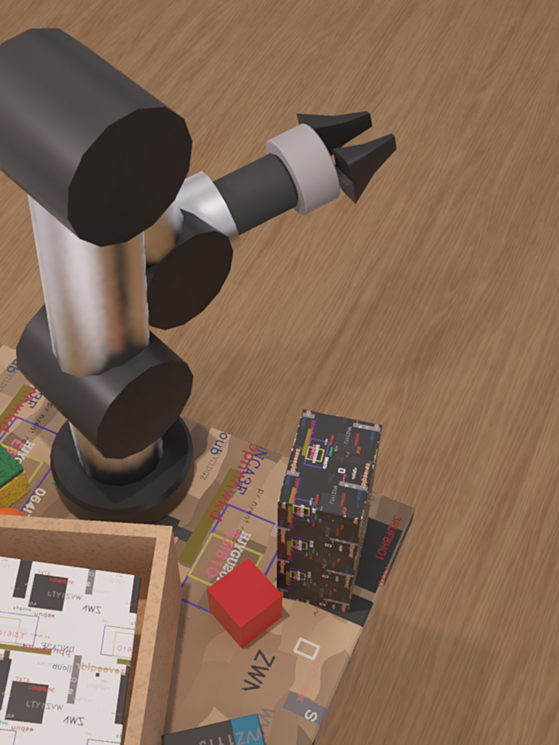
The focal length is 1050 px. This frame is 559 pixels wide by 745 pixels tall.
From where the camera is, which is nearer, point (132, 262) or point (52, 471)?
point (132, 262)

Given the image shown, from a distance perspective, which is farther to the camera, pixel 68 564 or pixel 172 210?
pixel 68 564

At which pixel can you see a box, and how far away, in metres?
(325, 508), 0.771 metres

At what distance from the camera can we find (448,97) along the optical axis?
225.3 centimetres

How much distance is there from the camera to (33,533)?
0.82 m

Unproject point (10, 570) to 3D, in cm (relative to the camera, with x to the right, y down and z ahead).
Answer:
(-19.7, 14.5, 76.7)

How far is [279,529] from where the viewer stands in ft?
2.65

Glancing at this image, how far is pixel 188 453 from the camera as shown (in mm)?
953

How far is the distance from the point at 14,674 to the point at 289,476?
23.9 cm

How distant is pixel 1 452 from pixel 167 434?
15.0 centimetres

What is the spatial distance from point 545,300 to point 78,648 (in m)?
1.37

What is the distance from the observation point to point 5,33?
2.38m

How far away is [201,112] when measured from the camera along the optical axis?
2.22 meters

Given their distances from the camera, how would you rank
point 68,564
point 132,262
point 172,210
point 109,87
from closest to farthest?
1. point 109,87
2. point 132,262
3. point 172,210
4. point 68,564

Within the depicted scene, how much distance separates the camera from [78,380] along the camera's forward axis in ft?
2.65

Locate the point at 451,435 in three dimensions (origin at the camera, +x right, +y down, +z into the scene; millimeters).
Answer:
(285, 104, 1733)

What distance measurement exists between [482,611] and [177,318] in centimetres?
85.4

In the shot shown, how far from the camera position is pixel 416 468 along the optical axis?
1.69 m
